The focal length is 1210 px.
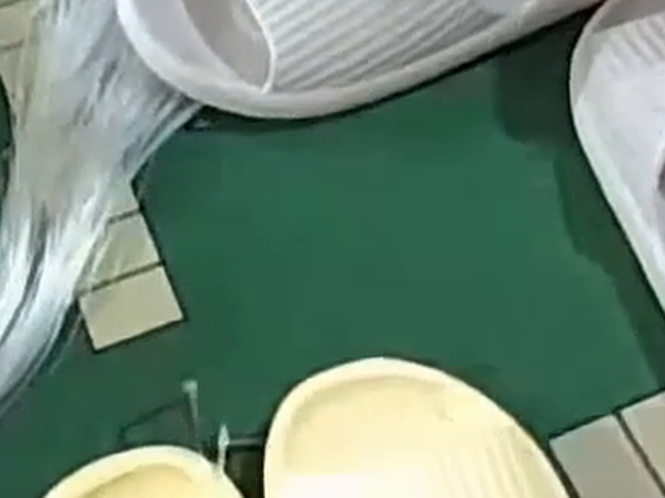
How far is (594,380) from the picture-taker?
1.586ft

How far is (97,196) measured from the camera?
0.535 meters

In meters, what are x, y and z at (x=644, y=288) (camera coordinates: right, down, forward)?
(0.128, 0.016, 0.498)

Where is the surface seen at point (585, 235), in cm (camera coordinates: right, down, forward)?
(10.8, -0.6, 51.9)

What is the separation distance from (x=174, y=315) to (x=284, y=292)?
47 mm

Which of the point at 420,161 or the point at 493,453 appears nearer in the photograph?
the point at 493,453

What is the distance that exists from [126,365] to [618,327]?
7.95 inches

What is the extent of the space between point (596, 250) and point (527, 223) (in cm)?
3.2

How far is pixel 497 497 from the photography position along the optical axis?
439 mm

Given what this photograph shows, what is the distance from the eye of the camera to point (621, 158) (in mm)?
509

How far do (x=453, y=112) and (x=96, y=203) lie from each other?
0.169m

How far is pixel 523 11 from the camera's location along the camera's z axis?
0.567 metres

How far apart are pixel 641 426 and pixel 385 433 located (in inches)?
3.98

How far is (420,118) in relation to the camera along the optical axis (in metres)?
0.561

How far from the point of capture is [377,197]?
0.540m

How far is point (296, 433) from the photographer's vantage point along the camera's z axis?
46.0 centimetres

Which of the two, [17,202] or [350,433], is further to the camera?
[17,202]

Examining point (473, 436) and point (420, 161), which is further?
point (420, 161)

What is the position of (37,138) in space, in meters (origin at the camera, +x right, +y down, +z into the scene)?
(-0.133, -0.050, 0.544)

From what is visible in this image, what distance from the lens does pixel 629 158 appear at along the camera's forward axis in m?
0.504
